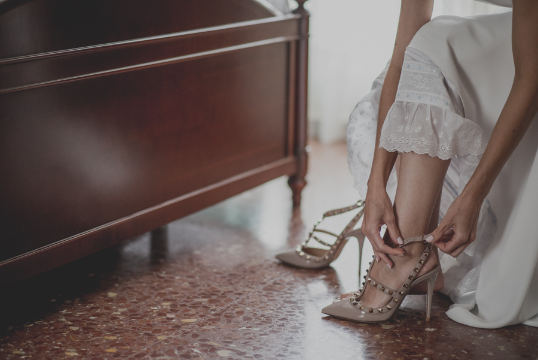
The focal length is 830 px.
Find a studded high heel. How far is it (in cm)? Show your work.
Location: (398, 295)
Edges: (335, 317), (437, 265)
Apparent size = √((437 - 335)² + (317 - 265)²) = 114 px
Physical size ≈ 21.0 cm
Distance from the camera = focal length · physical size / apparent size = 830 · 21.0 / 114 = 152.9 cm
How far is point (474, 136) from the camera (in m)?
1.474
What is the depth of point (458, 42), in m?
1.513
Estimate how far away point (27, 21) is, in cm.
144.3
